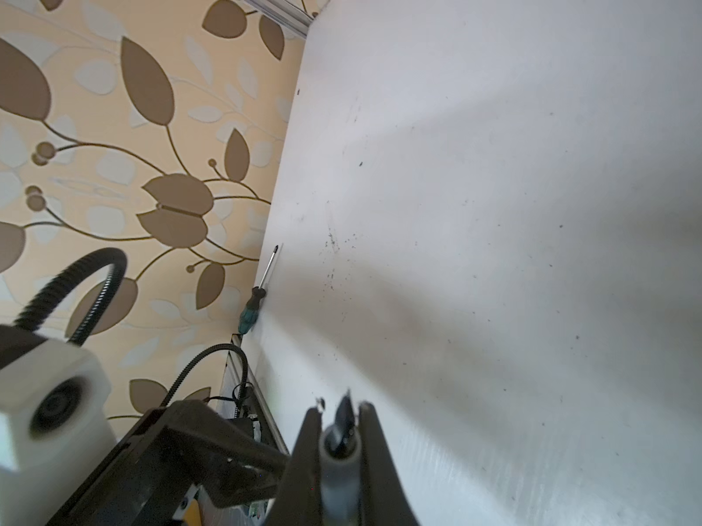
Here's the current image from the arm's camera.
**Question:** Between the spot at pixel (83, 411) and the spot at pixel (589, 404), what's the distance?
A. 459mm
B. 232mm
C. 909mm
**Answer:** B

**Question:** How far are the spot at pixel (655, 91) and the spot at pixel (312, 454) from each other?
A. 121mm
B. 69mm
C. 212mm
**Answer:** C

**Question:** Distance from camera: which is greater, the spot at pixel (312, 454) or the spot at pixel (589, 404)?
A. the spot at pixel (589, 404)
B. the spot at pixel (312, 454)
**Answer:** A

